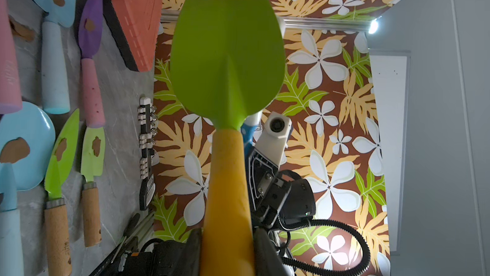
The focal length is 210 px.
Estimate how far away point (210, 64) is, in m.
0.131
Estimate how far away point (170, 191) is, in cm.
79.7
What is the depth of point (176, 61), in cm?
13.3
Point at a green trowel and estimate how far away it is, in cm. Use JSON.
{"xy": [228, 53], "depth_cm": 12.9}
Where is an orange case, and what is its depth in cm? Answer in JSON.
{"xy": [132, 9], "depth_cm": 39.0}
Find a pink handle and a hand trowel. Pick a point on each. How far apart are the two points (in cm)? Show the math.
Pink handle: at (93, 99), depth ≈ 31.7 cm
Hand trowel: at (66, 143), depth ≈ 28.3 cm
Difference across the image ≈ 6.2 cm
Depth difference = 31.7 − 28.3 = 3.4 cm
Straight-line distance = √(difference across the image² + depth difference²) = √(6.2² + 3.4²) = 7.1 cm
